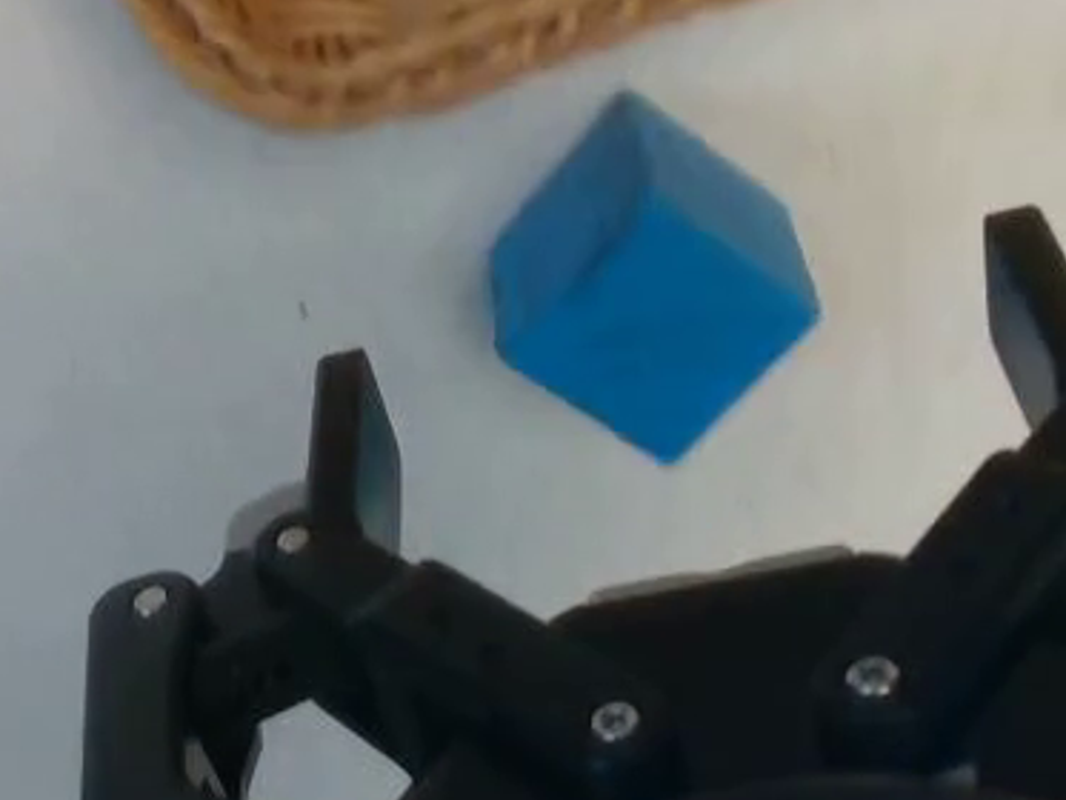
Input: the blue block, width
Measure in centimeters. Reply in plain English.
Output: Something like 6.4 centimeters.
